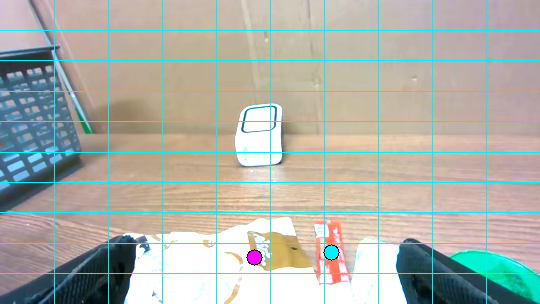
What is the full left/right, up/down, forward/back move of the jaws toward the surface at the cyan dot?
Right: 68 mm / down: 152 mm / forward: 152 mm
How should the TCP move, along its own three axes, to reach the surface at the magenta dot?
Left: 15 mm / down: 155 mm / forward: 149 mm
